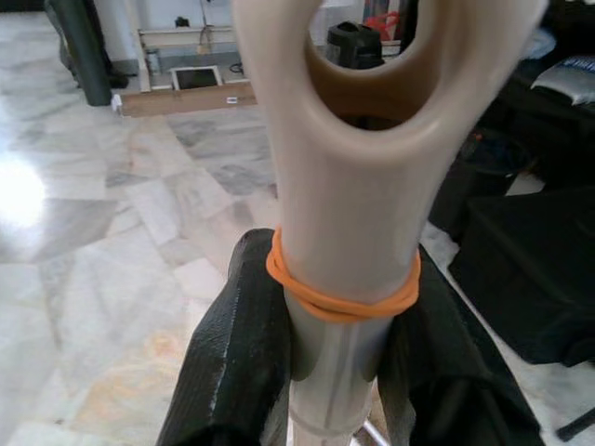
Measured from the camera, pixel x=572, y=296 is 30.7 inches away.
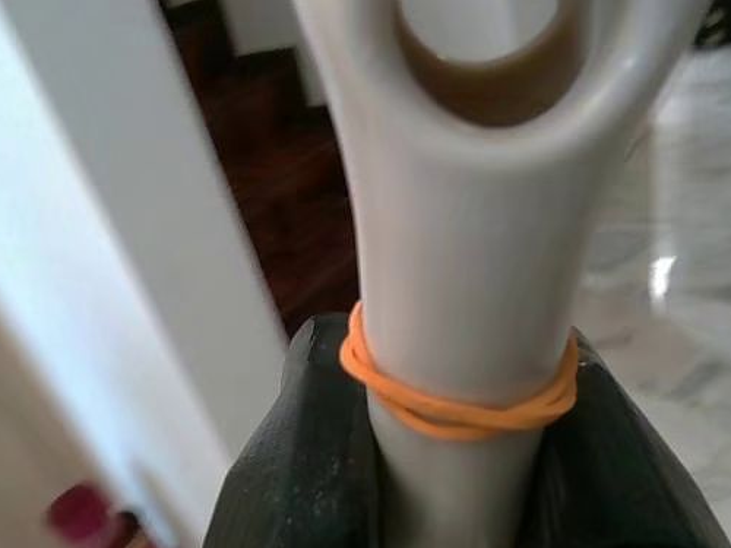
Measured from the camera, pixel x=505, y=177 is 2.8 inches away.
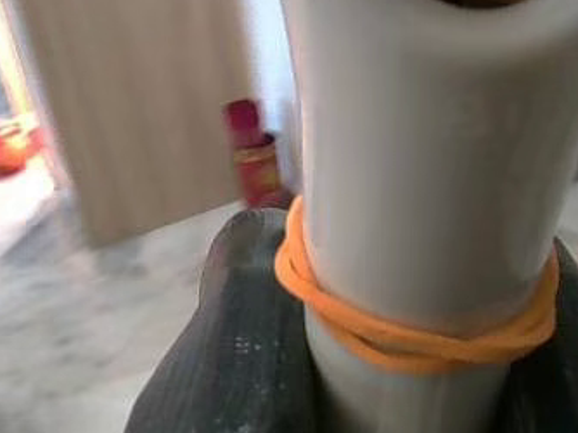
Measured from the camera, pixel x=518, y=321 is 2.3 inches away.
